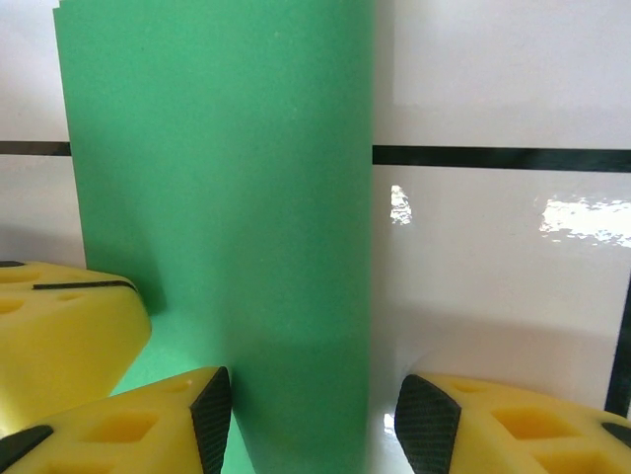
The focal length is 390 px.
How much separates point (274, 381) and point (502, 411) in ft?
0.149

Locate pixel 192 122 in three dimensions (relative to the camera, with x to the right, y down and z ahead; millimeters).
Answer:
(-26, -25, 83)

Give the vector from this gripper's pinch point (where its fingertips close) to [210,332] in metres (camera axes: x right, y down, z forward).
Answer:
(-0.027, -0.013, 0.000)

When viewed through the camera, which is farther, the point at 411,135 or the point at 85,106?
the point at 85,106

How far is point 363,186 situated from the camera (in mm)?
75

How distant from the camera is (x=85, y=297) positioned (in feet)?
0.286

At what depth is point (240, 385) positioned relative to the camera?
91mm

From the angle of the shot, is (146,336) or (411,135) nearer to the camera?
(411,135)

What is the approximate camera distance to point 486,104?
6.8 cm

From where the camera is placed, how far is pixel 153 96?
0.280 ft

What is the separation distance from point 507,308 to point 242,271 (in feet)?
0.176

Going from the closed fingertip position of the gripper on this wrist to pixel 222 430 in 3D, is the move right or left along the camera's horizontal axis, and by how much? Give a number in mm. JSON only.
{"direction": "left", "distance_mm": 23}

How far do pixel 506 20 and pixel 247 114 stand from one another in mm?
48

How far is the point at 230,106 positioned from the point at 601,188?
0.225 feet

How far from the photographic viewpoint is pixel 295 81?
2.78 inches

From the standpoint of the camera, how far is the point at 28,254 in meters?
0.114

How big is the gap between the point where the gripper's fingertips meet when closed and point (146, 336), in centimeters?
4.7

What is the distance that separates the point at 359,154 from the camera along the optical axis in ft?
0.240

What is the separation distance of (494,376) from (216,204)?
67 mm

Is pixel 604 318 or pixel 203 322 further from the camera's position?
pixel 203 322

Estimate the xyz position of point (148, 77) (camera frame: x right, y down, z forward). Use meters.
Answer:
(-0.037, -0.036, 0.085)

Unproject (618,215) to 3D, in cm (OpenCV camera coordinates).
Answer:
(5.1, -0.4, 6.5)

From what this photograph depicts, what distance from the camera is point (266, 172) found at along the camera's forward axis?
0.252 ft

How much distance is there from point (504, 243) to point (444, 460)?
0.141ft
